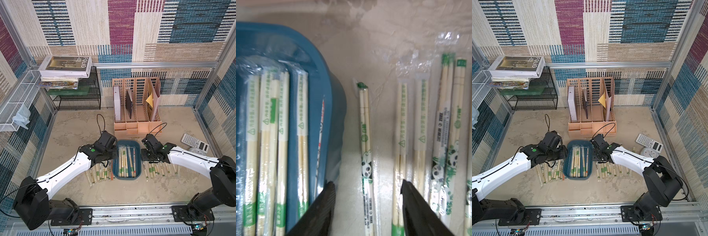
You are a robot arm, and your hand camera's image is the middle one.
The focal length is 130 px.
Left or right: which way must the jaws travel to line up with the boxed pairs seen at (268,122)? Left.
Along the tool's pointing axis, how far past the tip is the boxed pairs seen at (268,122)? 79 mm.
